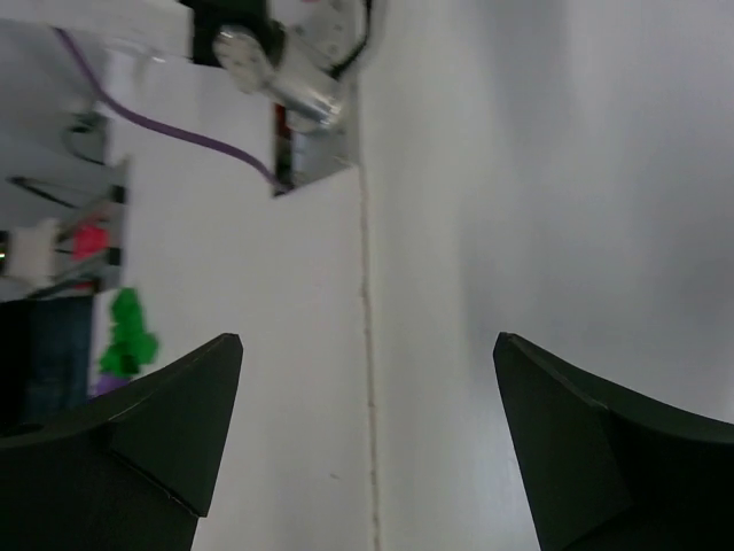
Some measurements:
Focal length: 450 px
**I need to know which of pixel (411, 171) and pixel (509, 410) is farther from the camera. Tell me briefly.**
Pixel (411, 171), it's more distant.

**From the camera, how far is pixel (543, 340)? A rough figure will do. Tell me briefly.**
12 inches from the camera.

**Measure the straight-line distance from pixel (411, 171) to pixel (181, 433). A rough figure will do. Tell me briefly.**
Close to 13 inches.

**Which would the camera see as farther away: pixel (164, 99) or pixel (181, 433)? Tell me briefly.**
Pixel (164, 99) is the farther one.

**Find the depth of pixel (203, 363). A rough figure will do. Tell me briefly.**
5 inches from the camera.

**How much distance separates the camera from pixel (461, 419)? A rough figure will do. Tell me briefly.**
Roughly 13 inches from the viewpoint.

**How long would a straight line from pixel (461, 419) to pixel (509, 410) be? A rough figure will do. Tell me briefly.**
roughly 8 inches

